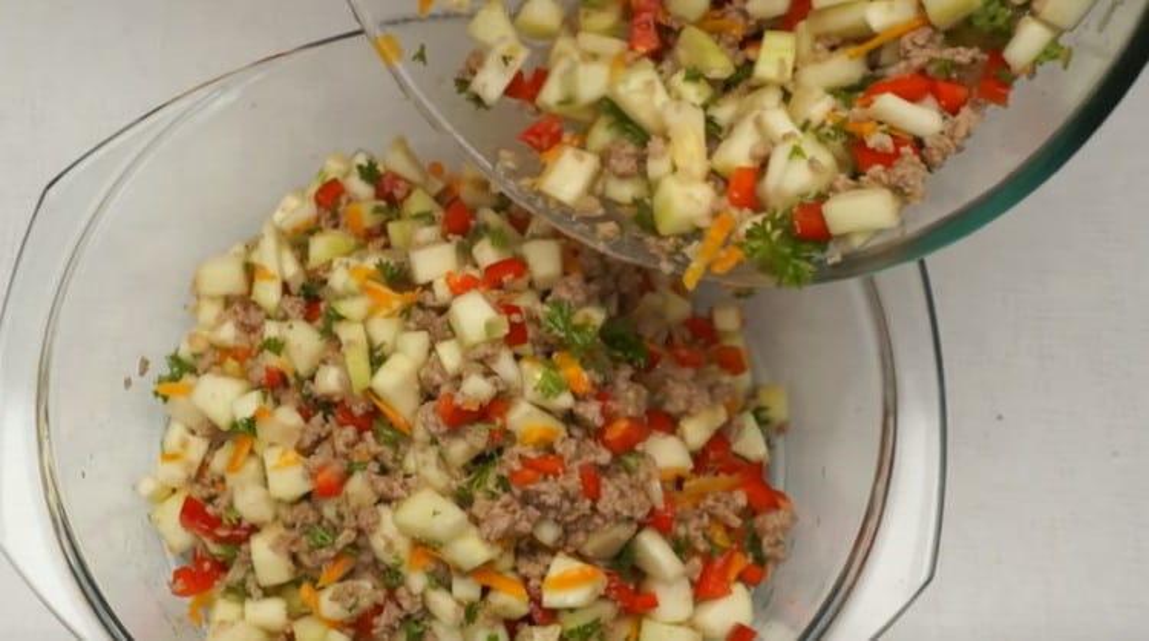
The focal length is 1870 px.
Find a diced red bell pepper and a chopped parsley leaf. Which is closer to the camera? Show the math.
Diced red bell pepper: pixel (212, 523), depth ~ 53.1 cm
Chopped parsley leaf: pixel (782, 250), depth ~ 42.9 cm
Comparison: 42.9 < 53.1
Answer: chopped parsley leaf
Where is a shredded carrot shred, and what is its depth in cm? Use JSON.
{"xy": [887, 37], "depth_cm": 43.3}
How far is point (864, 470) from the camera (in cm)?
52.6
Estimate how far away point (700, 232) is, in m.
0.443
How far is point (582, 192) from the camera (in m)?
0.448
